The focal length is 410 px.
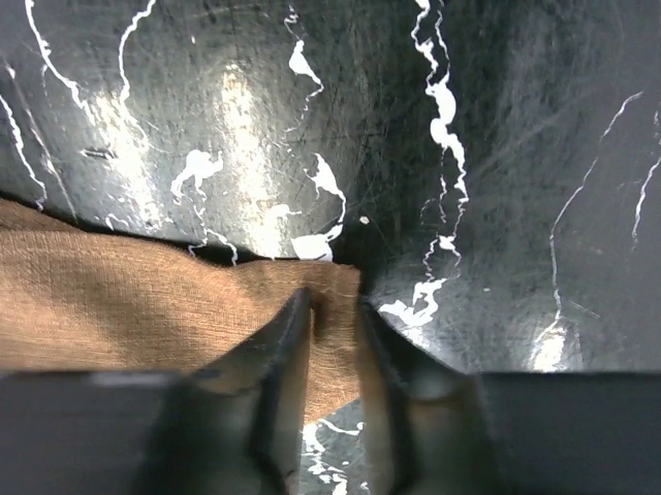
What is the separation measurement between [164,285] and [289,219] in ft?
0.186

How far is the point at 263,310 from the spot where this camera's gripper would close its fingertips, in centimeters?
2.5

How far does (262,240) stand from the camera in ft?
0.470

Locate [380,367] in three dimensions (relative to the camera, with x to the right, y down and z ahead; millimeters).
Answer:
(9, 24, 83)

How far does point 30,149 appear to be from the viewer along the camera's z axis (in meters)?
0.137

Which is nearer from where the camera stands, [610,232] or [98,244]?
[610,232]

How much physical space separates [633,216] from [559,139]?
0.116 ft

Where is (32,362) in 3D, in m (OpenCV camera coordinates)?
(-0.122, 0.045, 0.162)

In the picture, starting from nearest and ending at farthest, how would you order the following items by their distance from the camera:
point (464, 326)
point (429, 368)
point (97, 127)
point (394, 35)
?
point (429, 368)
point (394, 35)
point (97, 127)
point (464, 326)

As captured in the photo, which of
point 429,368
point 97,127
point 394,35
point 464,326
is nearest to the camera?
point 429,368

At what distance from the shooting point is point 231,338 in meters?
0.160

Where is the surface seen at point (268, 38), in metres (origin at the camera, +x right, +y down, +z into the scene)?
(-0.018, -0.058, 0.110)

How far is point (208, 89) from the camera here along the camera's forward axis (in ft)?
0.389

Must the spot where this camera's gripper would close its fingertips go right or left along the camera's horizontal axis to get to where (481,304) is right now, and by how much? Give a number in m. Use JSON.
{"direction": "right", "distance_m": 0.055}

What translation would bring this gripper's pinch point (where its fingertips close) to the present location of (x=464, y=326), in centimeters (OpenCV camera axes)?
(5.0, 0.9, 0.2)

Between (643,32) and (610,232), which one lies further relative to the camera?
(610,232)

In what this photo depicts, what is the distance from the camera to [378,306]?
15.2cm

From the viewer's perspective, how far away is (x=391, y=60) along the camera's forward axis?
4.27 inches

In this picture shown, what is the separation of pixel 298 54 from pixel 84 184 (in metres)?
0.089

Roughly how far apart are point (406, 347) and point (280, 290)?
6.6 cm

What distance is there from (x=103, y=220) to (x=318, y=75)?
0.313 feet

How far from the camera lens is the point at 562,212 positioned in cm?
12.4

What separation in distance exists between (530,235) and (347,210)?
5.9 centimetres

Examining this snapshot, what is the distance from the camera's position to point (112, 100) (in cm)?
12.4

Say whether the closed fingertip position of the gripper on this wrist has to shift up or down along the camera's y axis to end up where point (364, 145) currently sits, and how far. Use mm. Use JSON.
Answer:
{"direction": "up", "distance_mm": 51}

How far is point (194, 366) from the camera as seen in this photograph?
162mm

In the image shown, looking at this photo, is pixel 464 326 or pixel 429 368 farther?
pixel 464 326
